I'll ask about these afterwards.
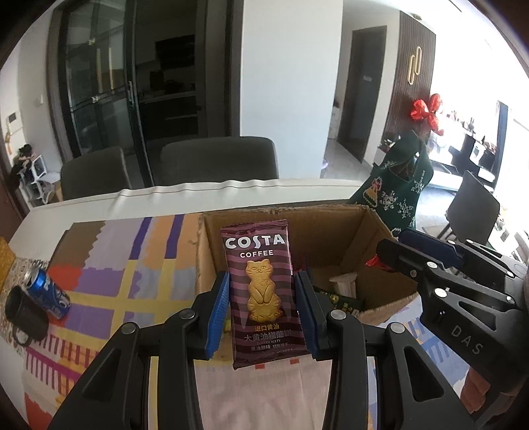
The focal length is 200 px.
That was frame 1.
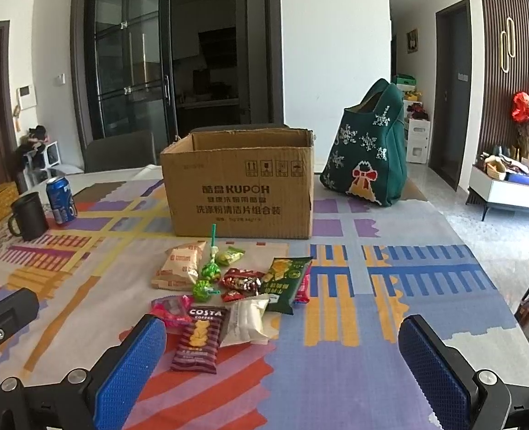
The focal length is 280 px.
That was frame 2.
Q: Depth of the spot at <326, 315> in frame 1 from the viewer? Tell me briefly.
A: That's 7.9 cm.
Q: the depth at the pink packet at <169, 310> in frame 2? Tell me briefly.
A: About 28.5 cm.
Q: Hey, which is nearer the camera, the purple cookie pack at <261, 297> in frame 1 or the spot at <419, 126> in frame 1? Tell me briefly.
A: The purple cookie pack at <261, 297> in frame 1, it seems.
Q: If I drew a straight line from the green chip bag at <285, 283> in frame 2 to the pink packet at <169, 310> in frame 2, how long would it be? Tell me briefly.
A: 13.5 cm or so.
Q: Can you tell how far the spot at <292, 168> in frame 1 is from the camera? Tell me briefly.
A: The spot at <292, 168> in frame 1 sits about 143.0 cm away.
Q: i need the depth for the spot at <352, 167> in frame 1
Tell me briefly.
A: 243.1 cm from the camera.
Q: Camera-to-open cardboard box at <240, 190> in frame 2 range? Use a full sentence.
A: The open cardboard box at <240, 190> in frame 2 sits about 41.4 cm away.
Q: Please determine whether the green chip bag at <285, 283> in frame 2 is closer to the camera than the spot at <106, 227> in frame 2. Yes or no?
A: yes
